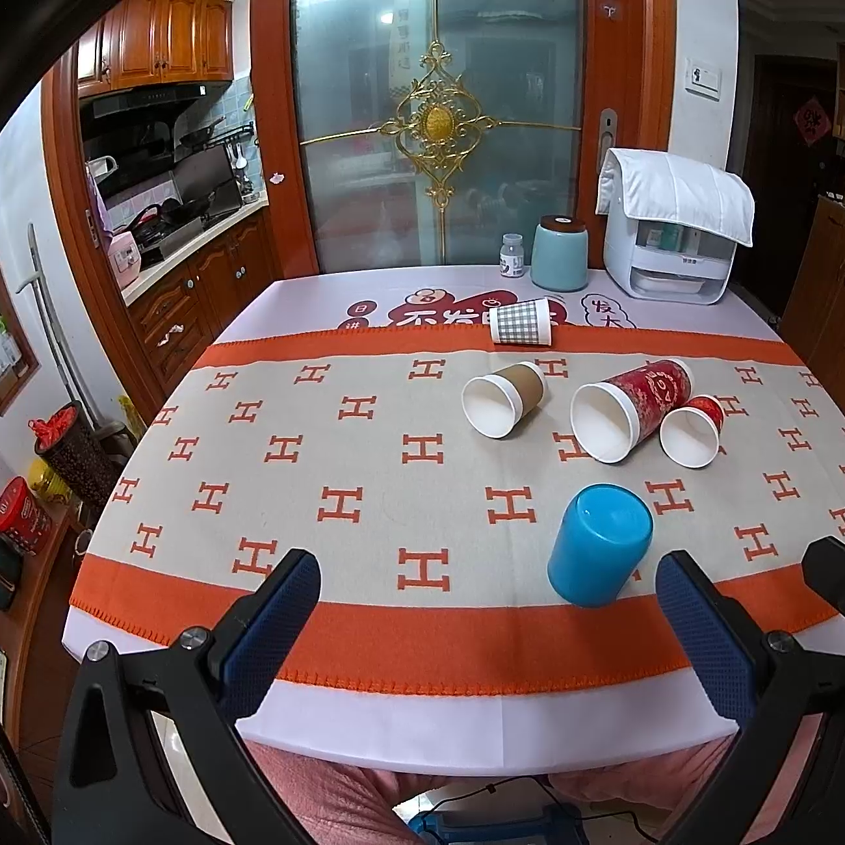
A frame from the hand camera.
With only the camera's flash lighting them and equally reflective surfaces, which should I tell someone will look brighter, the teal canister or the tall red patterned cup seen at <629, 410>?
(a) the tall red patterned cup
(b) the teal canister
a
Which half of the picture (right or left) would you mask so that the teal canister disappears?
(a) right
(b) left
a
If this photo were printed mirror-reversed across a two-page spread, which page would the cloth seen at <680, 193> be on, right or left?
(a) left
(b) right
a
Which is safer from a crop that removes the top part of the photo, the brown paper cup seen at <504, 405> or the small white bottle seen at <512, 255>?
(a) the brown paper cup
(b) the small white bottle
a
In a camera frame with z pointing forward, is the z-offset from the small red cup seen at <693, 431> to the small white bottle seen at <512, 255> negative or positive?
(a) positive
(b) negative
a
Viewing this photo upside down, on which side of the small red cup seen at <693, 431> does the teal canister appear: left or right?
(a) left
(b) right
b
